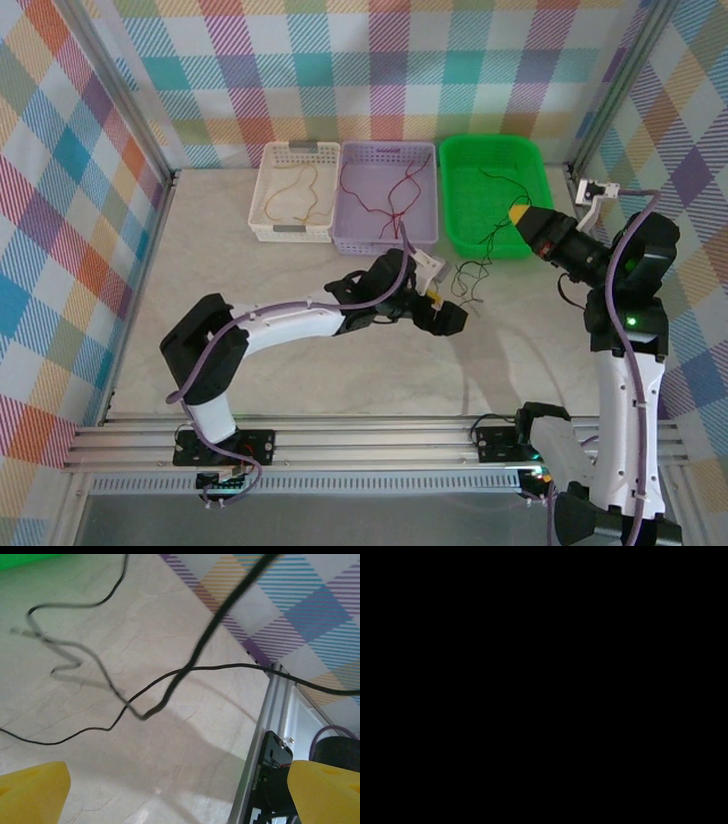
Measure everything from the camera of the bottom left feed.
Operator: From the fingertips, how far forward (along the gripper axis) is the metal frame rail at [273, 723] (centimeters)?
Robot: about 28 cm
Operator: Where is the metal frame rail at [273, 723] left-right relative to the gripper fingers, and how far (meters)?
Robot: right: 0.18 m
